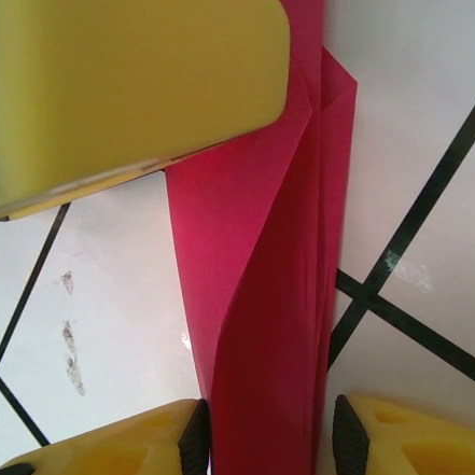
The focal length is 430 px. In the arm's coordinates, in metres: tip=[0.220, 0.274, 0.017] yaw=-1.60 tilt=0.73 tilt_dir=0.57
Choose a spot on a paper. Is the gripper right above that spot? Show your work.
Paper: pixel (255, 201)
Spot straight below the gripper: (283, 414)
Offset right in the picture ~ -0.004 m
Offset up in the picture ~ 0.050 m
Picture right, in the arm's axes = (cos(yaw), sin(yaw)) = (cos(-1.60), sin(-1.60)) = (-0.029, -1.000)
Picture up, in the arm's axes = (-sin(yaw), cos(yaw)) = (1.000, -0.029)
Move = offset right * picture right + offset up * picture up = -0.004 * (-0.029, -1.000) + 0.050 * (1.000, -0.029) = (0.050, 0.003) m
Goal = tip + move = (0.220, 0.274) + (0.050, 0.003) = (0.270, 0.277) m
Distance to move = sqrt(0.050**2 + 0.003**2) = 0.050 m
Lined up (within 0.02 m)? 0.050 >= 0.02, so no
